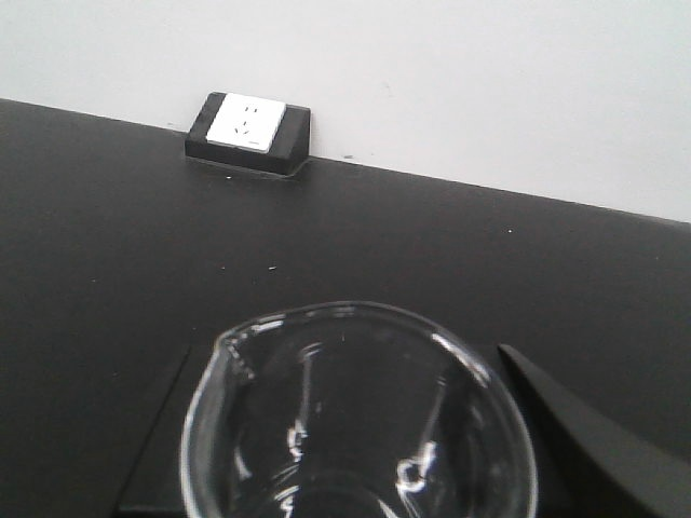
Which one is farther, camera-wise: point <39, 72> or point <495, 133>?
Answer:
point <39, 72>
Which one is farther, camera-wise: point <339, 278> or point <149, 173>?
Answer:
point <149, 173>
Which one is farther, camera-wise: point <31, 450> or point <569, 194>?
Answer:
point <569, 194>
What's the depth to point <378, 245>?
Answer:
approx. 559 mm
